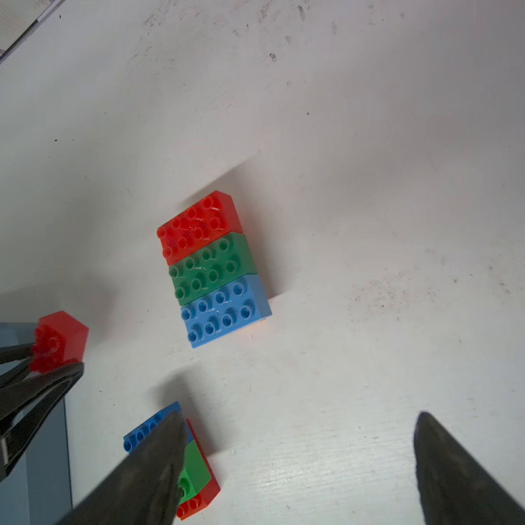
How far must the jaws travel forward to reach the level of the green brick at (219, 263), in cm?
=> 13.1 cm
How far must the jaws travel forward to reach the level of the blue brick at (234, 305), in cm?
=> 11.4 cm
How far must the jaws travel forward to reach the level of the red lego brick at (208, 221), in cm?
=> 15.0 cm
What vertical correction in the tool frame aligns the tool tip with the red lego brick at (208, 221), in cm?
=> Up: 1.3 cm
Sideways, where's the blue brick at (234, 305) compared to the fingertips, in cm?
=> Left: 4.3 cm
The red lego brick at (208, 221) left of the gripper? (Y/N)
=> Y
